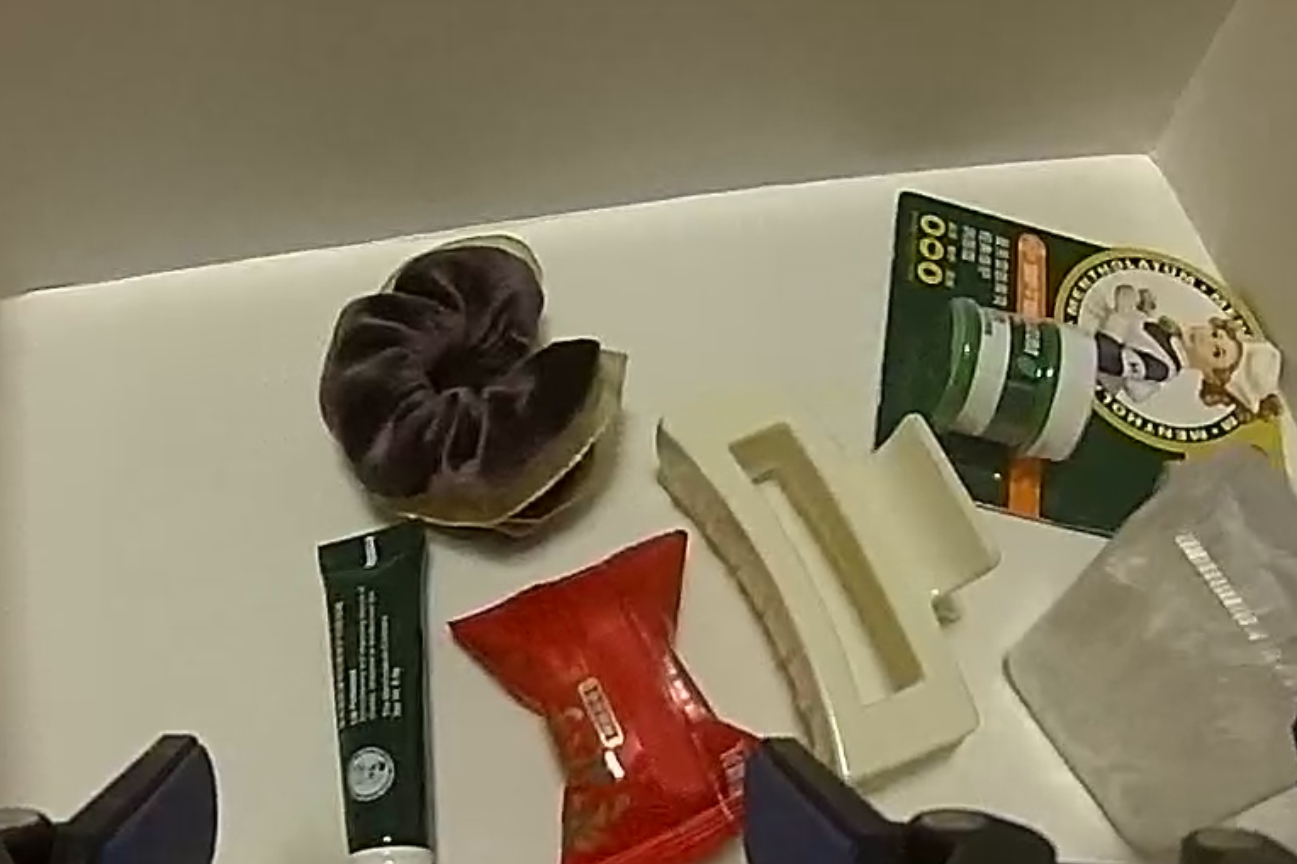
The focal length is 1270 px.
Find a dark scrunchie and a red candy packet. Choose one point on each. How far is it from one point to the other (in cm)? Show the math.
Dark scrunchie: at (459, 392), depth ≈ 24.9 cm
Red candy packet: at (612, 715), depth ≈ 22.5 cm
Gap in the image plane ≈ 6.6 cm
Depth gap = 24.9 - 22.5 = 2.4 cm
Total distance = √(gap in the image plane² + depth gap²) = √(6.6² + 2.4²) = 7.0 cm
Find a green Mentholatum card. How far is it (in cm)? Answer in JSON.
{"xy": [1053, 359], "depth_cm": 26.1}
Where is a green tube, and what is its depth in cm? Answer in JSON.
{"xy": [382, 715], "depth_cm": 24.3}
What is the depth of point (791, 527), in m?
0.255
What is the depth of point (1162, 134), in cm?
32.5
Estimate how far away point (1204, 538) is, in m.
0.187
